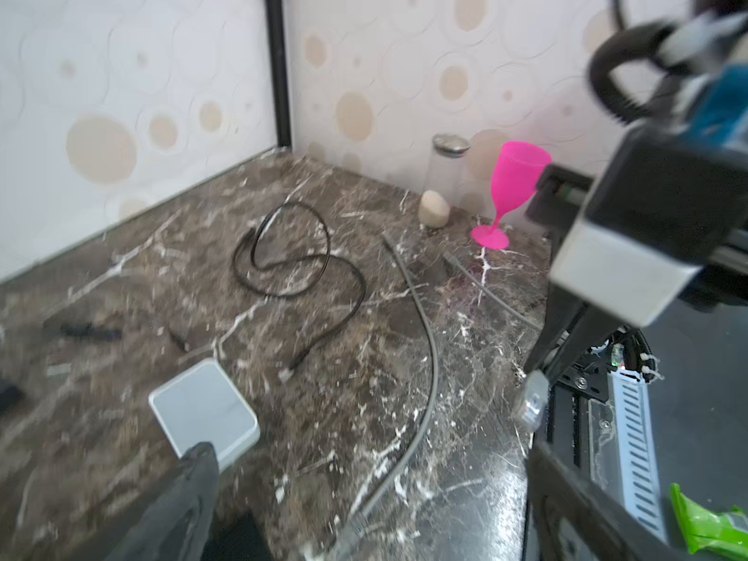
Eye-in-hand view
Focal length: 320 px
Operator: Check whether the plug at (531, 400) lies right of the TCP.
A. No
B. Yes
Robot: B. Yes
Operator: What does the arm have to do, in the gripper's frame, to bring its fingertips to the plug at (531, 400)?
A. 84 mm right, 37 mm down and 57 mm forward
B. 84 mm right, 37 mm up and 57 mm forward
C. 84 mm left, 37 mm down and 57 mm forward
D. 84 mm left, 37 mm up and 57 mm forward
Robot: A. 84 mm right, 37 mm down and 57 mm forward
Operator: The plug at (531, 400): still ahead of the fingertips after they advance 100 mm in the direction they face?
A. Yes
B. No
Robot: B. No
